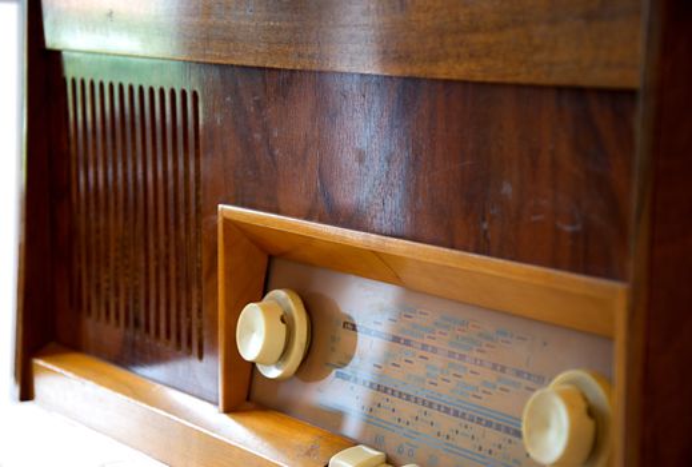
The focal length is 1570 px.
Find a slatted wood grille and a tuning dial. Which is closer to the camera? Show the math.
Slatted wood grille: pixel (136, 208), depth ≈ 86.6 cm
Tuning dial: pixel (274, 334), depth ≈ 77.9 cm
Depths: 77.9 < 86.6
Closer to the camera: tuning dial
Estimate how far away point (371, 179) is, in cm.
72.6
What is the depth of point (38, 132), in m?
0.92
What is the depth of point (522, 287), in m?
0.67
